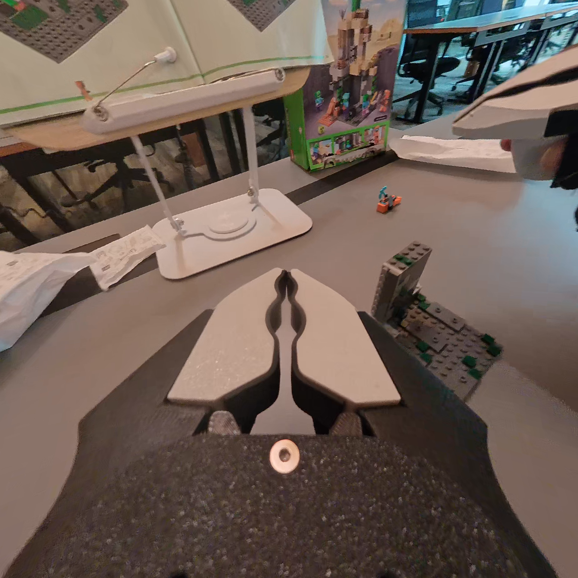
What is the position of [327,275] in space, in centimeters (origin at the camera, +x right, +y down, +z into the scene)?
(4.6, -1.7, 29.5)

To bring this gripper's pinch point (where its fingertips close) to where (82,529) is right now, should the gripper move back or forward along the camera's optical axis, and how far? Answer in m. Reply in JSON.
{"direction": "back", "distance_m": 0.104}

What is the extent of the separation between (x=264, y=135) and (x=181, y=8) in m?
3.033

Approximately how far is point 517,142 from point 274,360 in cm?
21.0

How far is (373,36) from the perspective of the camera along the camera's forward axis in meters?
0.395

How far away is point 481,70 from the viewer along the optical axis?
9.386 ft

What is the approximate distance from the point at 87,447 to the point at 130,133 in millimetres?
284

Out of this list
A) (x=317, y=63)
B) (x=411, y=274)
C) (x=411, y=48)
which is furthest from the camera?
(x=411, y=48)

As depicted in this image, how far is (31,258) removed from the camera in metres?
0.340

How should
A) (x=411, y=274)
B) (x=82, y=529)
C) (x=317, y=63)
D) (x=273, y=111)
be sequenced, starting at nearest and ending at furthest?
(x=82, y=529)
(x=411, y=274)
(x=317, y=63)
(x=273, y=111)

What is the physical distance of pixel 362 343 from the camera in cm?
8.1

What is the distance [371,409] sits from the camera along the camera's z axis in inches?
2.46

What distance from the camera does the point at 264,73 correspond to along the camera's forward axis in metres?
0.264

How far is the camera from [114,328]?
266 millimetres

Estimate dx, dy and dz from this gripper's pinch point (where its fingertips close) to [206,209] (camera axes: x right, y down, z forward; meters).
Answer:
(-0.142, -0.130, 0.278)

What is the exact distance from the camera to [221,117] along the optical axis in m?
1.709

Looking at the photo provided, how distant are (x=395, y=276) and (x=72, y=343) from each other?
0.327m

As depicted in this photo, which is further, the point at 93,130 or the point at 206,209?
the point at 206,209

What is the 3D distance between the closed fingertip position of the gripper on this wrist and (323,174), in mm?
415

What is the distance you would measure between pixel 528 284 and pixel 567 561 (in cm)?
22.3

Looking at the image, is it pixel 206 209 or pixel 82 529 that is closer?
pixel 82 529

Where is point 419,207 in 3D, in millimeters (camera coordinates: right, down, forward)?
(201, -126, 375)

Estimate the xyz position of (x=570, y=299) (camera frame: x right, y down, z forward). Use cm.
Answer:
(28.1, 1.0, 24.2)

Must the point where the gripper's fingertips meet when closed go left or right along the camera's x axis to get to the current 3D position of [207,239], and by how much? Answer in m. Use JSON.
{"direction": "left", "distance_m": 0.119}

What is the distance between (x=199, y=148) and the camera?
7.478 feet

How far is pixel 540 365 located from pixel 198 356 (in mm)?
272

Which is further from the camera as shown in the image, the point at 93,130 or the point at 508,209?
the point at 508,209
